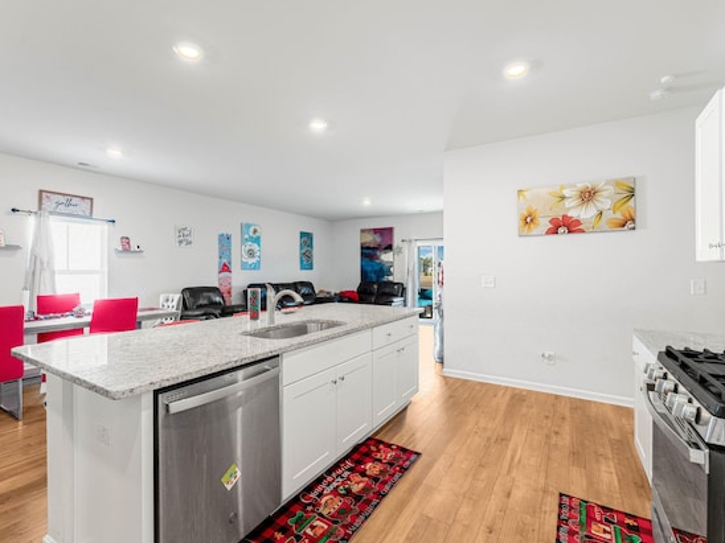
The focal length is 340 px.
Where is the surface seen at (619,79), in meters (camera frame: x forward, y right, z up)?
(2.43, 1.82, 1.36)

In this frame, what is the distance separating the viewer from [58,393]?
133cm

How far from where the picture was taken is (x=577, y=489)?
191 centimetres

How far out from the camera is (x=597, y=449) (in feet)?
7.64

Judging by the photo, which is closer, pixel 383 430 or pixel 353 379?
pixel 353 379

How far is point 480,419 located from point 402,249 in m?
5.78

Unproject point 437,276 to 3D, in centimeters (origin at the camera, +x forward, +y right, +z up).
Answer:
(483, 107, -8)

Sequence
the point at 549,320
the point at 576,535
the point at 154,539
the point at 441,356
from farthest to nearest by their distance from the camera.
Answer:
the point at 441,356 → the point at 549,320 → the point at 576,535 → the point at 154,539

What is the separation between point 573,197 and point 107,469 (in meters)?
3.86

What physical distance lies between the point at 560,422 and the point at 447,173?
8.79ft

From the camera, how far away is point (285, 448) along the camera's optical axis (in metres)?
1.65

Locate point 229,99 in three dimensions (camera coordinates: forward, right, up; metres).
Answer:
(2.67, -1.05, 1.36)

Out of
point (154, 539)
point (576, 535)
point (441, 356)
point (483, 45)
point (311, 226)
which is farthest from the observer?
point (311, 226)

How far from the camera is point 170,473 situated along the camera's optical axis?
1156 mm

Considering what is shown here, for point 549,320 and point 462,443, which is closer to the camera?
point 462,443

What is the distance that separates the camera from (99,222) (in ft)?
15.2

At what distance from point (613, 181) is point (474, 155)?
131 centimetres

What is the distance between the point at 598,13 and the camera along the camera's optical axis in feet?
5.88

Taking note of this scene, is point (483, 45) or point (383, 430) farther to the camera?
point (383, 430)

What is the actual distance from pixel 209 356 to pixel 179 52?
1.89 m

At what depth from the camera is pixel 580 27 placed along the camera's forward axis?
74.2 inches

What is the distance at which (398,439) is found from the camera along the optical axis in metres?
2.47

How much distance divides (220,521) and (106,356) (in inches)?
32.9
